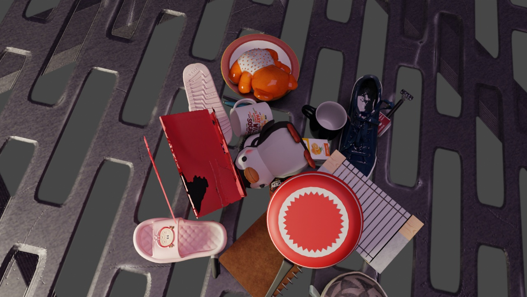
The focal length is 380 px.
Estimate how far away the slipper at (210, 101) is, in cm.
102.3
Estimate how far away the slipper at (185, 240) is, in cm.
89.3
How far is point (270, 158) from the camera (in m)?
0.836
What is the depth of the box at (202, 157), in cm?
82.2
